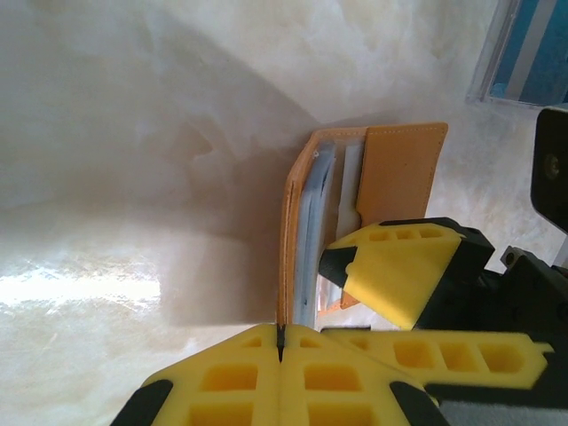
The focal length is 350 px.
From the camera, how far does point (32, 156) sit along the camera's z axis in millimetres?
90

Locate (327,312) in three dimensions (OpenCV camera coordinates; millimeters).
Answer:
(29, 56, 204)

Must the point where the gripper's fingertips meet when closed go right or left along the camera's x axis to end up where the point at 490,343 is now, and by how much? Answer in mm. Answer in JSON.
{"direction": "right", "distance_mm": 59}

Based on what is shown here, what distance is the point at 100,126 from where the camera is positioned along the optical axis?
0.098m

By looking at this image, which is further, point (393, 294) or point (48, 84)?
point (393, 294)

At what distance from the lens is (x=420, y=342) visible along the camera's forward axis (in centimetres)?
10.0

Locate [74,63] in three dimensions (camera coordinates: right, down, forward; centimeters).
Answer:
(-5.3, -3.9, 8.9)

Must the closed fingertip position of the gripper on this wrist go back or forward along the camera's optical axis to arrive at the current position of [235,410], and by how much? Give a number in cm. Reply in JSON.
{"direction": "back", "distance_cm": 3.5}

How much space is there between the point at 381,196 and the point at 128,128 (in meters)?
0.129

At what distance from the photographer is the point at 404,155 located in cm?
17.8

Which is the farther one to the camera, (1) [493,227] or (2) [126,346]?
(1) [493,227]

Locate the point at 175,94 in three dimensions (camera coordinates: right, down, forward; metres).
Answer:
(-0.032, -0.038, 0.108)

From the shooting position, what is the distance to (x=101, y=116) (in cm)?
9.7

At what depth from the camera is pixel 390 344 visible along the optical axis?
10.0 cm

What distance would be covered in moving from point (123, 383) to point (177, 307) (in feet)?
0.115

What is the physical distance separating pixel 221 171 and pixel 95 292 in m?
0.058

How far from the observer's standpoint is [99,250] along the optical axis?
110mm

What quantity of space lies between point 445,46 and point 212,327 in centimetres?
18.8

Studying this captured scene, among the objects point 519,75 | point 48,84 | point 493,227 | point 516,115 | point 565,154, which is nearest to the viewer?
point 48,84

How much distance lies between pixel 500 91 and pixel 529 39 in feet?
0.101

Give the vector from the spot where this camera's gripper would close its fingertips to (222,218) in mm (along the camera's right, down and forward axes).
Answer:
(-22, -33, 41)

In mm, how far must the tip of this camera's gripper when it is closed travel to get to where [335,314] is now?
124

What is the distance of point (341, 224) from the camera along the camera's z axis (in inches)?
7.08

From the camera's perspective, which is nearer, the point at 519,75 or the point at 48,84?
the point at 48,84

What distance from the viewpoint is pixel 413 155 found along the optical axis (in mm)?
180

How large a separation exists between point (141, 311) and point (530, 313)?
145 millimetres

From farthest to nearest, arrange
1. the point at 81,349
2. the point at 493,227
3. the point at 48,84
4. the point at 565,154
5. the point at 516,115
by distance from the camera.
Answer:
the point at 493,227
the point at 516,115
the point at 565,154
the point at 81,349
the point at 48,84
